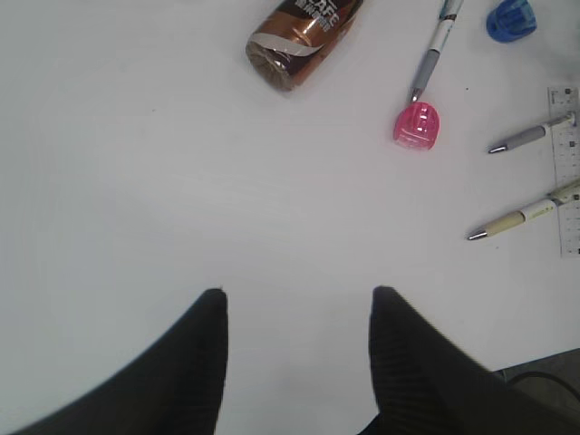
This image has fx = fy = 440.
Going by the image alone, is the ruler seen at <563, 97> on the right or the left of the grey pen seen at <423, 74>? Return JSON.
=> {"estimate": "right"}
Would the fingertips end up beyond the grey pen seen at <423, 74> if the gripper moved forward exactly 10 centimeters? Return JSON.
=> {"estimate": false}
